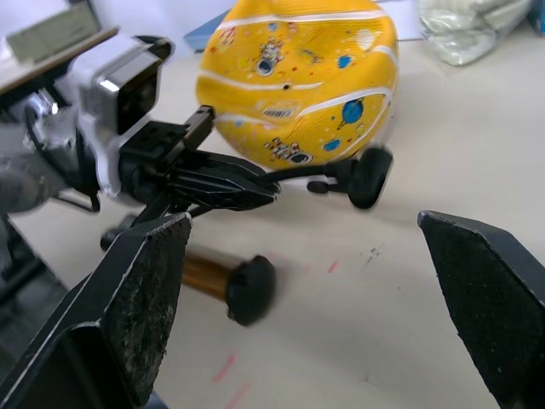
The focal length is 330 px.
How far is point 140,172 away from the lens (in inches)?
8.58

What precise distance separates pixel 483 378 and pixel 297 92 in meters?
0.26

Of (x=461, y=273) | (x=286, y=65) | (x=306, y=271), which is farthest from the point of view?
(x=286, y=65)

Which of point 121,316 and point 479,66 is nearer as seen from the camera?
point 121,316

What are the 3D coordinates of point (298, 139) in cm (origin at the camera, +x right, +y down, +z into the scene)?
(2.1, -4.9, 26.7)

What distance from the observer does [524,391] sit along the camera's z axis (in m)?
0.06

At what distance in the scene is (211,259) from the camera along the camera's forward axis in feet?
0.92

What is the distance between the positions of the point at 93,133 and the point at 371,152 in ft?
0.56

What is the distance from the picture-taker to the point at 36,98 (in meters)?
0.26

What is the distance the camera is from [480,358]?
74 millimetres

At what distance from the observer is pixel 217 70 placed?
0.31 metres

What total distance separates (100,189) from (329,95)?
19.0cm

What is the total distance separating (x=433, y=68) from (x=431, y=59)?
29mm

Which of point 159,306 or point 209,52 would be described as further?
point 209,52

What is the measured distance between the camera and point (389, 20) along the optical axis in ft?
0.82

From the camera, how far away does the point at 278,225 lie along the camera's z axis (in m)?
0.29

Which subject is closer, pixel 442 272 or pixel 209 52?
pixel 442 272

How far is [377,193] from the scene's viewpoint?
0.650 feet

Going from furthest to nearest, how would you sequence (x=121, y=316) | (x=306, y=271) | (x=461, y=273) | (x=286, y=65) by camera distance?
1. (x=286, y=65)
2. (x=306, y=271)
3. (x=461, y=273)
4. (x=121, y=316)

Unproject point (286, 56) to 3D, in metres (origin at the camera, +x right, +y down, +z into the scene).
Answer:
(0.014, -0.132, 0.309)

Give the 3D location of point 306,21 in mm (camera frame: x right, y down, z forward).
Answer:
(29, -150, 280)

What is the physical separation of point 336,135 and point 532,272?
21.6 centimetres

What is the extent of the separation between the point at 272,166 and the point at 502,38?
32.8 cm
